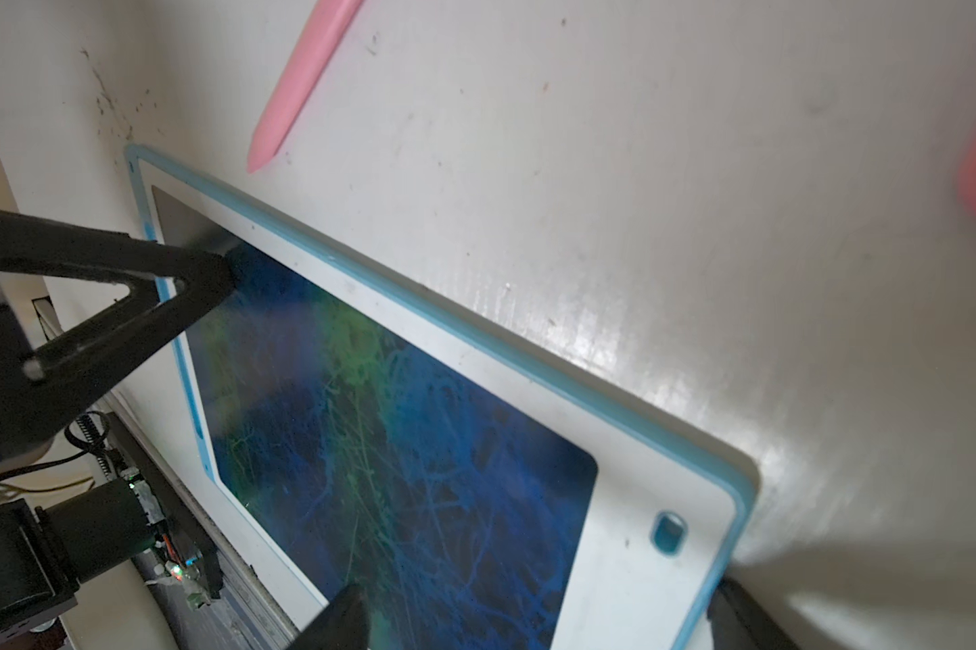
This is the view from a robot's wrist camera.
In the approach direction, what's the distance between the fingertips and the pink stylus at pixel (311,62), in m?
0.069 m
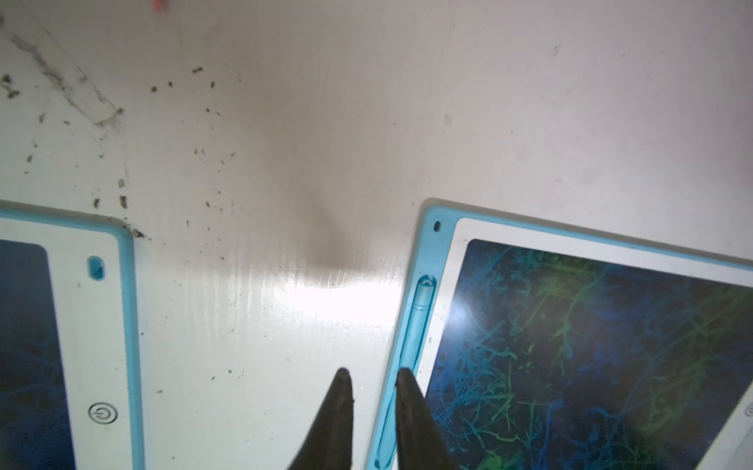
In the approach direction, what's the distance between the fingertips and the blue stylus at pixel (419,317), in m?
0.042 m
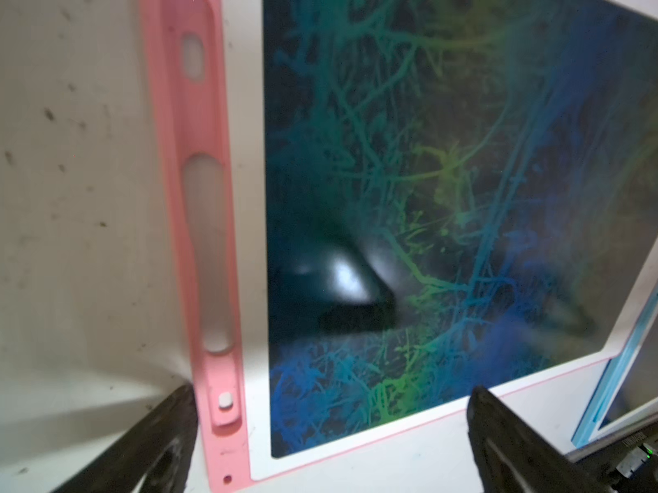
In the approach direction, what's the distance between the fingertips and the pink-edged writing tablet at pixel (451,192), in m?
0.036 m
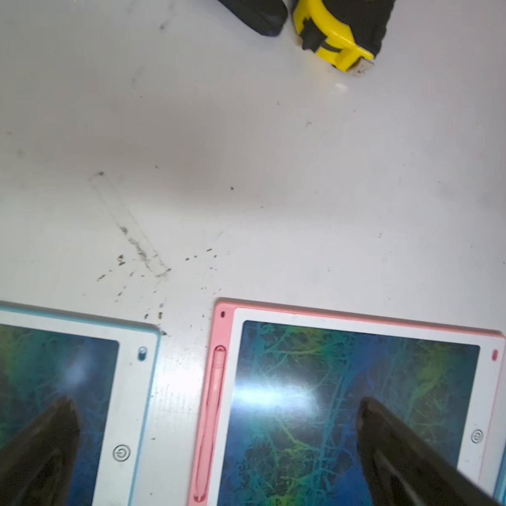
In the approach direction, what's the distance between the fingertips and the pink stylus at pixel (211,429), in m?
0.085 m
